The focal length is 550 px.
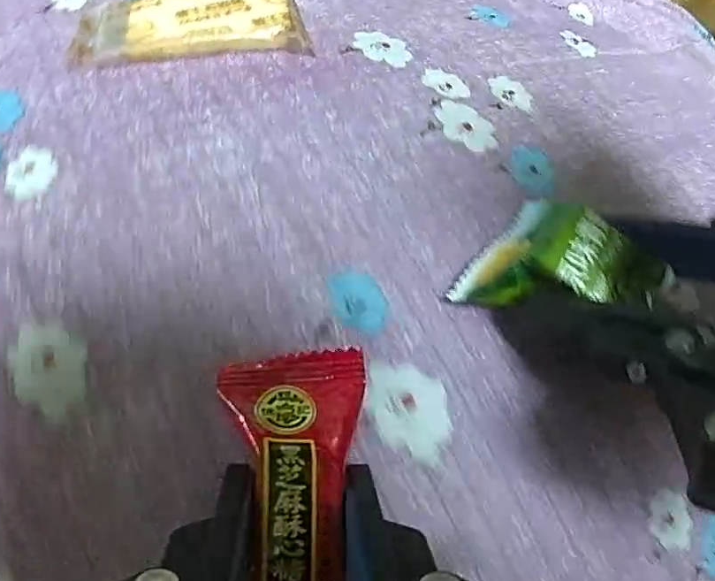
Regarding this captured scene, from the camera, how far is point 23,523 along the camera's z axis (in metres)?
0.10

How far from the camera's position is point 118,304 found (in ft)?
0.45

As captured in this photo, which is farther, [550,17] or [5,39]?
[550,17]

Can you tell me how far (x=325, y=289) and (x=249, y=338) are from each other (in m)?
0.03

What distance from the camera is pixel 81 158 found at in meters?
0.16

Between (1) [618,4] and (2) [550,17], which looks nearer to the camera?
(2) [550,17]

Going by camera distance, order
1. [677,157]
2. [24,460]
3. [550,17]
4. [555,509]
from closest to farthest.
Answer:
[24,460]
[555,509]
[677,157]
[550,17]

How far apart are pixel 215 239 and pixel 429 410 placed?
0.08 meters

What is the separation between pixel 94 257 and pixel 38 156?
1.92 inches

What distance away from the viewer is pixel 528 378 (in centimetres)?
15.1

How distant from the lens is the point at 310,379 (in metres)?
0.12

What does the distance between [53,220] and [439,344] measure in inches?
4.72

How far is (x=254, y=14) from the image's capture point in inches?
7.57

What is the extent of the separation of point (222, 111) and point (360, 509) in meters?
0.14

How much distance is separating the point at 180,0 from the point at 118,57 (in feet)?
0.12

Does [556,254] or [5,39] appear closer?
[556,254]

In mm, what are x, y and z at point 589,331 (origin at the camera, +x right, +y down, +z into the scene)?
(58, 9, 127)

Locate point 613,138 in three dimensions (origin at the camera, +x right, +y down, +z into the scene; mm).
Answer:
(114, -68, 214)

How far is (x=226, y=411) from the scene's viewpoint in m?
0.13

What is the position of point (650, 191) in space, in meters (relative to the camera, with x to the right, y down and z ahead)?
(0.124, -0.044, 0.203)

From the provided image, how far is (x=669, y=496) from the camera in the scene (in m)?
0.14

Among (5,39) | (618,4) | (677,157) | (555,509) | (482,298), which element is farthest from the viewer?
(618,4)

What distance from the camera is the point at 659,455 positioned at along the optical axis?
0.15 meters
